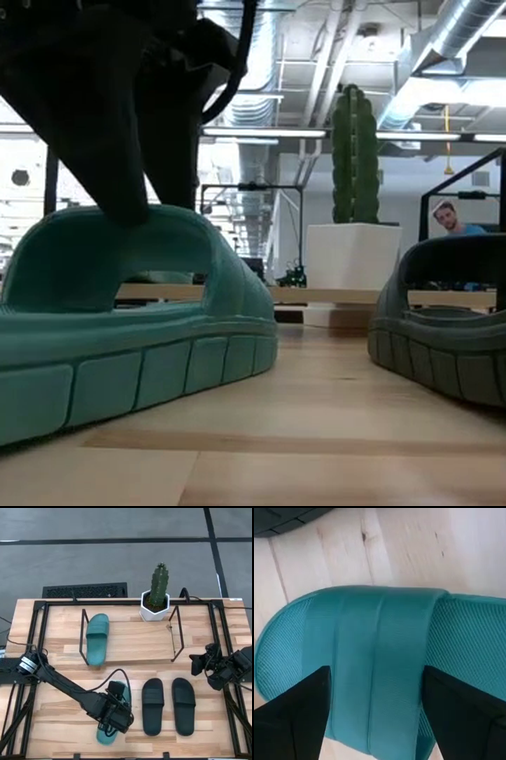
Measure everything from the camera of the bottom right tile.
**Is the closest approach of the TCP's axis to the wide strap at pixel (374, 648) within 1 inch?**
yes

